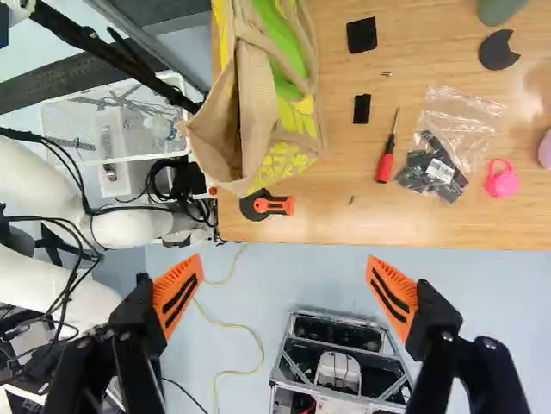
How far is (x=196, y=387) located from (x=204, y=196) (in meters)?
1.521

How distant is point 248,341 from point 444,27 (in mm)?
1613

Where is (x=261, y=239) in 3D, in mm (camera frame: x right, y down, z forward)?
(-56, 60, 545)

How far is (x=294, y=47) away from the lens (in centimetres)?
39.7

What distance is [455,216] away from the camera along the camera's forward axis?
1.482ft

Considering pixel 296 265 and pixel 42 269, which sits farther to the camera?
pixel 296 265

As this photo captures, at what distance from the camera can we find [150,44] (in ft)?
2.125

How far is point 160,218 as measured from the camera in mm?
610

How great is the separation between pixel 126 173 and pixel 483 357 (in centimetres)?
91.7

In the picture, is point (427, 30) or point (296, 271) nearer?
point (427, 30)

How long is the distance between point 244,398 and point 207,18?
6.483ft

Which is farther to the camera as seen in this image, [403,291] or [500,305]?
[500,305]

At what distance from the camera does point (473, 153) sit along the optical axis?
42.9cm

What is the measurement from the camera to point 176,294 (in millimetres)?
138

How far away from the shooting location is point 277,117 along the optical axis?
24.4cm

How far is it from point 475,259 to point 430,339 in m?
1.290

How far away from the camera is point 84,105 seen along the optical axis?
2.114ft

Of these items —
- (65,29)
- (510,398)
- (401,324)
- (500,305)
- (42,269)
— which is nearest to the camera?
(510,398)

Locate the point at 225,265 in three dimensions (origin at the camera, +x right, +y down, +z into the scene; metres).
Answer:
(-0.357, 0.303, 1.296)

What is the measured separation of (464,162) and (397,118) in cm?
16.7

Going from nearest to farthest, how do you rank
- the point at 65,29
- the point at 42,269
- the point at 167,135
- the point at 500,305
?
the point at 65,29 → the point at 42,269 → the point at 167,135 → the point at 500,305

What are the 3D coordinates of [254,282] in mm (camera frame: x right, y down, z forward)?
(-172, 402, 1271)

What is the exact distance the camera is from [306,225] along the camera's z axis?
51.6 cm
